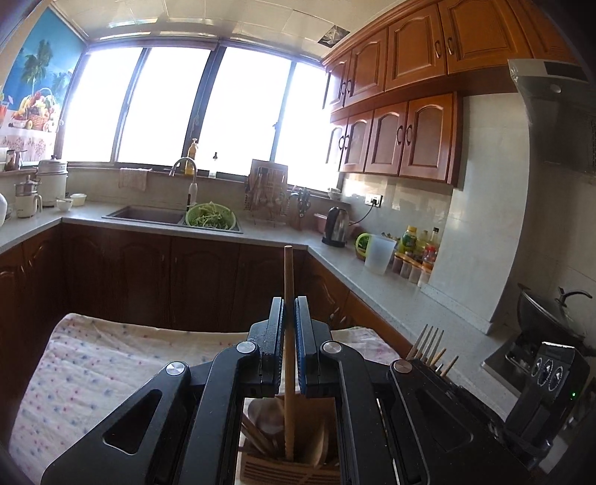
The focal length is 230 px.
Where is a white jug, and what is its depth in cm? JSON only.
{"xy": [379, 256], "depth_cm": 98.3}
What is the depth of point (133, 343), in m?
0.36
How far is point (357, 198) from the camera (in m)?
1.78
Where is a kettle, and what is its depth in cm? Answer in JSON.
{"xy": [336, 226], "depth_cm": 133.0}
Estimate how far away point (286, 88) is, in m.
1.63
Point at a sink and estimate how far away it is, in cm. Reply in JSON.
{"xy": [149, 215], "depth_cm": 130.8}
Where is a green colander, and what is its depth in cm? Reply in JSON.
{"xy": [210, 216], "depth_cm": 130.8}
